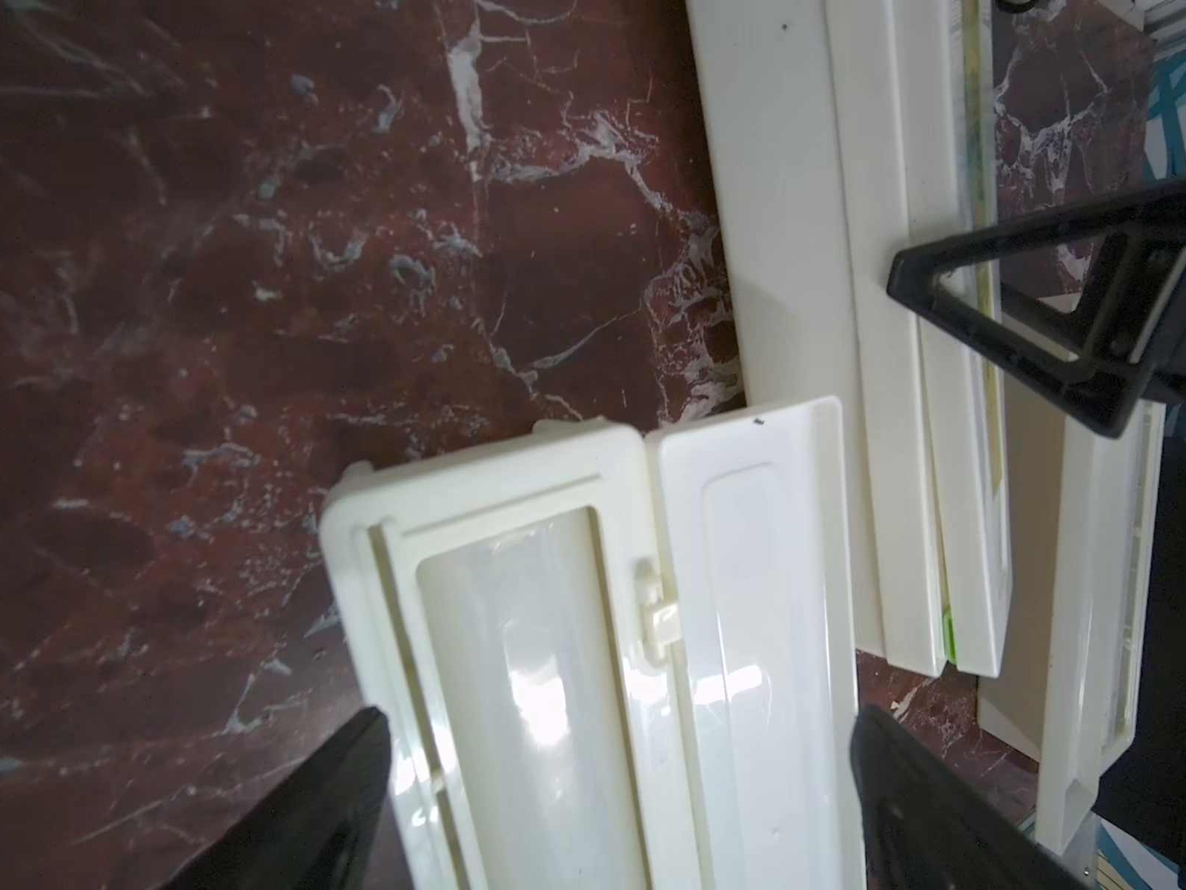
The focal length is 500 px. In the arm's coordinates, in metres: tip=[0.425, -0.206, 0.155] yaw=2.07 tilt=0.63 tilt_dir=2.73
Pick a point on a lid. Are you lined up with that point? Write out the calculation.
Lid: at (513, 616)
Where the gripper would land if lowered vertically: (506, 597)
Error right in the picture ~ 0.002 m
Error up in the picture ~ -0.007 m
Picture right, in the arm's axes = (cos(yaw), sin(yaw)) = (cos(2.07), sin(2.07)) = (-0.479, 0.878)
Picture up, in the arm's axes = (-sin(yaw), cos(yaw)) = (-0.878, -0.479)
Move = error right * picture right + error up * picture up = 0.002 * (-0.479, 0.878) + (-0.007) * (-0.878, -0.479) = (0.005, 0.005) m
New position = tip + move = (0.425, -0.206) + (0.005, 0.005) = (0.430, -0.201) m
Length of the move = sqrt(0.005**2 + 0.005**2) = 0.007 m
Lined up (within 0.02 m)? 0.007 < 0.02, so yes
